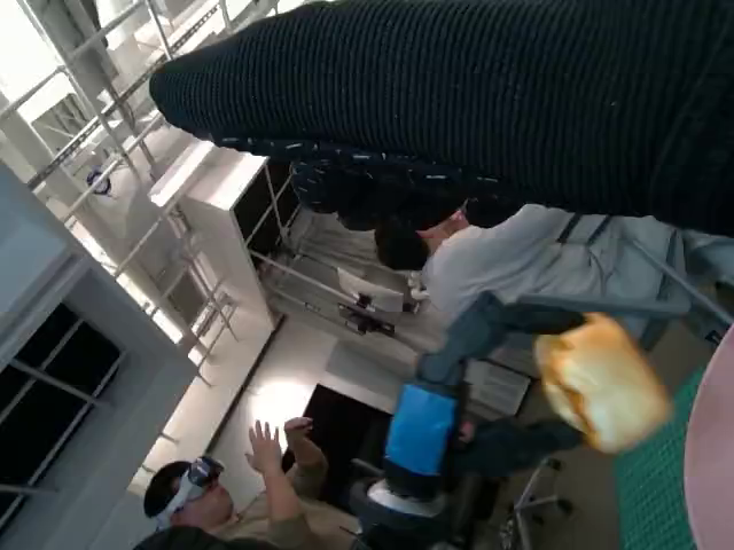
> Work out how far the glove at 482,103 is from the camera's viewpoint. I need it in centimetres. Answer in a sentence.
Judging by eye, the glove at 482,103 is 8.5 centimeters from the camera.
> Checking: how far is the bread at 602,384 from my camera right now, in centimetres? Answer in a sentence.
In camera coordinates, the bread at 602,384 has a depth of 24.1 centimeters.
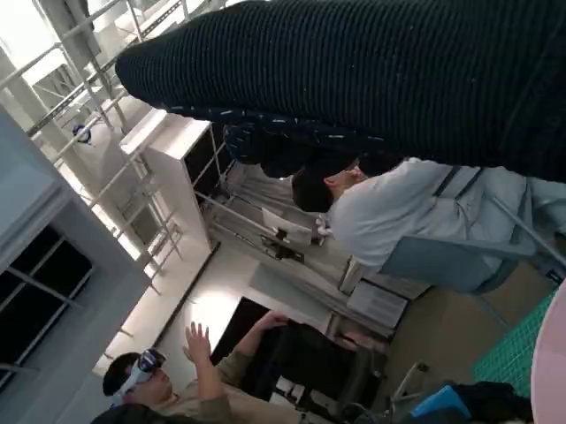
> Work out how far the glove at 398,79 is from the camera's viewpoint. I need it in centimetres. Answer in a sentence.
Judging by eye, the glove at 398,79 is 6.4 centimeters from the camera.
> Checking: how far is pixel 399,29 from my camera right now, in centimetres? Answer in a sentence.
In camera coordinates, pixel 399,29 has a depth of 6.3 centimeters.
